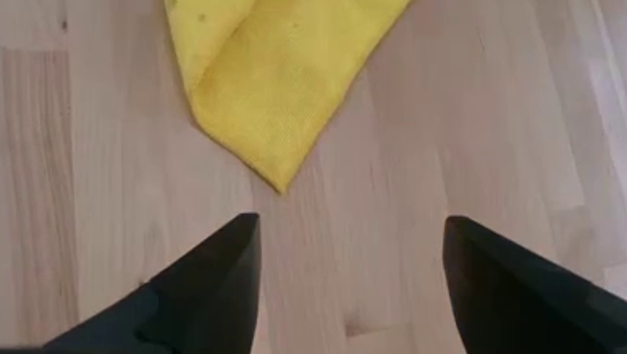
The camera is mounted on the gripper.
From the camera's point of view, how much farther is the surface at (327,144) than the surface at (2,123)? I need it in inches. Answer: 3.0 inches
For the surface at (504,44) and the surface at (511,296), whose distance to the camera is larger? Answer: the surface at (504,44)
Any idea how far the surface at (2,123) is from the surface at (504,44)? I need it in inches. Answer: 14.2 inches
